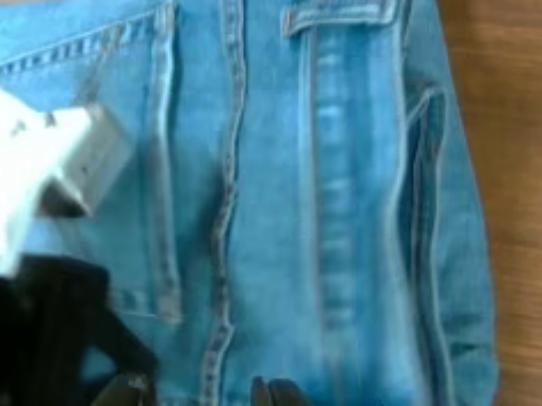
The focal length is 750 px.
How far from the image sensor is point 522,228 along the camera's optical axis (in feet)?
1.094

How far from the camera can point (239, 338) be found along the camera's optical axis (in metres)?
0.336

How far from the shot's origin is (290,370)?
326 millimetres

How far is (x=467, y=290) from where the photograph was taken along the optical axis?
320 millimetres

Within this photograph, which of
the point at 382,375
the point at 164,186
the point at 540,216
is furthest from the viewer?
the point at 164,186

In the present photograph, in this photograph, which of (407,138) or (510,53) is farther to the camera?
(510,53)

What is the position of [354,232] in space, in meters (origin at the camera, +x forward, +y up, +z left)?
(0.324, -0.012, -0.035)

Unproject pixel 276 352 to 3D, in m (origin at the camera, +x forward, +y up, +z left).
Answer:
(0.329, -0.064, -0.002)

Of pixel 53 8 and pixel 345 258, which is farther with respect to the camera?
pixel 53 8

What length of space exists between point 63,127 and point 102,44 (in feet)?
0.423

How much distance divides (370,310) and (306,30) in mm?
132

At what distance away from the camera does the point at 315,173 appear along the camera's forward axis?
33.5 cm

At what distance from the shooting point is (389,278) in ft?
1.022

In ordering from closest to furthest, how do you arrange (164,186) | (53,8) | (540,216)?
(540,216)
(164,186)
(53,8)

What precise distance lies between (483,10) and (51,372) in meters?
0.253

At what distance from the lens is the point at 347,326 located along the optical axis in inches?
12.57

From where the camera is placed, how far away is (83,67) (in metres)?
0.394

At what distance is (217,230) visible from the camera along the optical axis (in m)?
0.347

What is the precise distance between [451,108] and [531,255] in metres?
0.071

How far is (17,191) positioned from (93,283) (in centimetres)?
4.6

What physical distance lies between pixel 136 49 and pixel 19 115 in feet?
0.344

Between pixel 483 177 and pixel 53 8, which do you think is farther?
pixel 53 8

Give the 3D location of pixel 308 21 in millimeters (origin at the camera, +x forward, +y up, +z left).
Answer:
(350, 86, -17)
